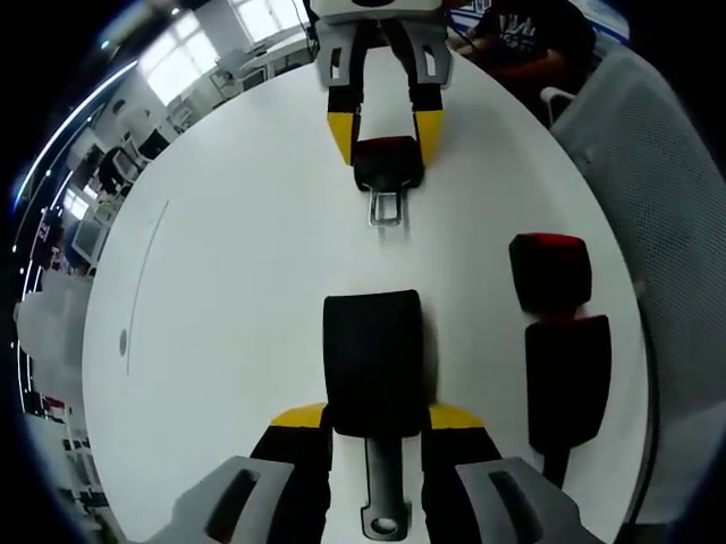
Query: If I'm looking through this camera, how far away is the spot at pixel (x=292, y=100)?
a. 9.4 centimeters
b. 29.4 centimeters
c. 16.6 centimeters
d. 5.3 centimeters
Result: b.
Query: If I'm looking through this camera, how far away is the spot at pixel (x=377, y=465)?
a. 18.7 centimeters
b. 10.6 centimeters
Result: b.
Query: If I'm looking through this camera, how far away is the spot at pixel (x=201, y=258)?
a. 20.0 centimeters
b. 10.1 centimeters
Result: a.
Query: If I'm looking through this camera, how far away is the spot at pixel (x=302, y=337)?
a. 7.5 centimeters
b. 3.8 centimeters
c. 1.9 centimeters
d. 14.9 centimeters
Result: d.
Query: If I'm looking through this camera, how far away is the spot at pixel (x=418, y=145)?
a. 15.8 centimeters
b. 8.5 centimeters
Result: a.
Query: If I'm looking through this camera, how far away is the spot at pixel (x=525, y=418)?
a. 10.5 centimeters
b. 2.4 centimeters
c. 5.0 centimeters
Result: a.
